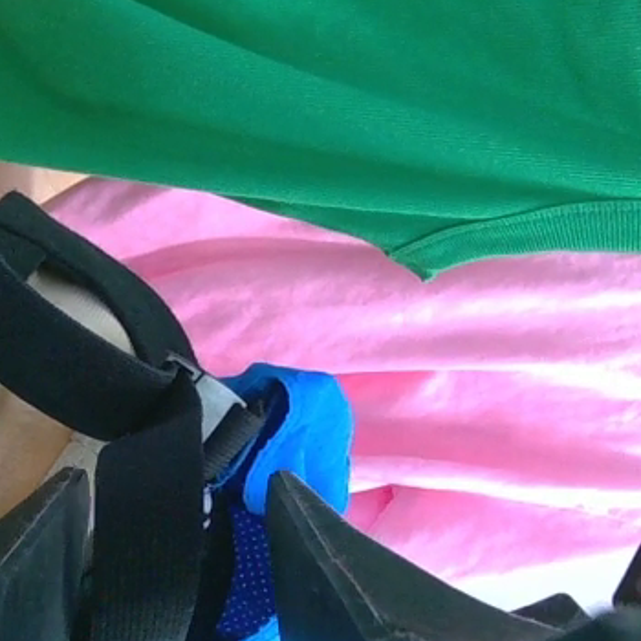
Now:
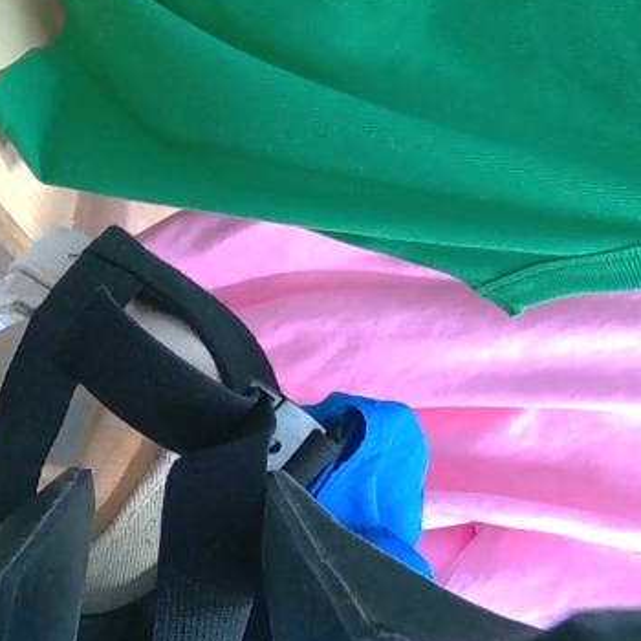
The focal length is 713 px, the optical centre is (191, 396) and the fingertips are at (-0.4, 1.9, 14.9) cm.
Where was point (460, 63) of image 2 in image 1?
[368, 21]
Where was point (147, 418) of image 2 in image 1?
[57, 400]
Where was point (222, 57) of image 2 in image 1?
[125, 12]
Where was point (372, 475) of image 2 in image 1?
[299, 448]
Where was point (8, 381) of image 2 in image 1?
out of view
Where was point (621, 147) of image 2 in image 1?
[526, 110]
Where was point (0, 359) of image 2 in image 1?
out of view
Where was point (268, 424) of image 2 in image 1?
[194, 401]
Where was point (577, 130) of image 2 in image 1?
[484, 93]
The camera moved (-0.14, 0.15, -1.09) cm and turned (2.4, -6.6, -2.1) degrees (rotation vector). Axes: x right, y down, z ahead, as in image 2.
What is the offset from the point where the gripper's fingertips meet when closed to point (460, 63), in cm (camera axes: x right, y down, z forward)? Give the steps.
Same point in image 1: (368, 21)
Lens distortion: small
Without the rotation = (368, 21) rotated by (-2.4, 6.6, 2.1) degrees = (467, 54)
Disparity in y = 54 − 63 = -9 px, too small to triangulate
Depth ≈ 31.3 cm
Right of the camera ≈ 12.0 cm
Down from the camera ≈ -14.8 cm
Offset = (right, down, depth) − fingertips = (12.0, -14.8, 31.3) − (-0.4, 1.9, 14.9) = (12.4, -16.7, 16.4) cm
Between the fingers? no
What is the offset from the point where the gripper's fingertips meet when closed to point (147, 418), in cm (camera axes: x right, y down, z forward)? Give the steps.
Same point in image 1: (57, 400)
Lens distortion: small, but there's too little parallax to triangulate reliably
Depth ≈ 14.7 cm
Right of the camera = (x − centre x) × depth / focal length = (147 − 191) × 14.7 / 713 = -0.9 cm
Down from the camera = (y − centre y) × depth / focal length = (418 − 396) × 14.7 / 713 = 0.5 cm
Offset = (right, down, depth) − fingertips = (-0.9, 0.5, 14.7) − (-0.4, 1.9, 14.9) = (-0.5, -1.4, -0.2) cm
Between the fingers? maybe
